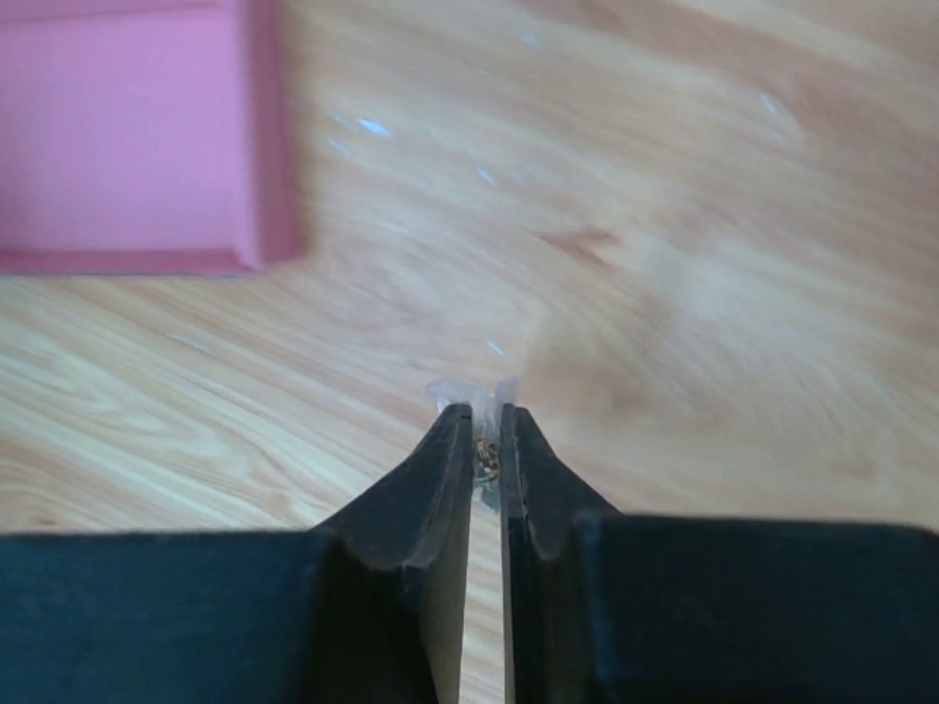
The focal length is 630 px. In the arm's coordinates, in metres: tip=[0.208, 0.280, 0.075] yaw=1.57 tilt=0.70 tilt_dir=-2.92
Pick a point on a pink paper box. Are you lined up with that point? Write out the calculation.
Pink paper box: pixel (85, 113)
Where the gripper would land if it went straight down: (501, 367)
Offset right in the picture ~ -0.142 m
Offset up in the picture ~ 0.085 m
Picture right, in the arm's axes = (cos(yaw), sin(yaw)) = (cos(1.57), sin(1.57)) = (0.001, 1.000)
Picture up, in the arm's axes = (-sin(yaw), cos(yaw)) = (-1.000, 0.001)
Move = offset right * picture right + offset up * picture up = -0.142 * (0.001, 1.000) + 0.085 * (-1.000, 0.001) = (-0.085, -0.142) m
Goal = tip + move = (0.208, 0.280) + (-0.085, -0.142) = (0.123, 0.138) m
Length of the move = sqrt((-0.085)**2 + (-0.142)**2) = 0.165 m
Lined up (within 0.02 m)? 0.165 >= 0.02, so no
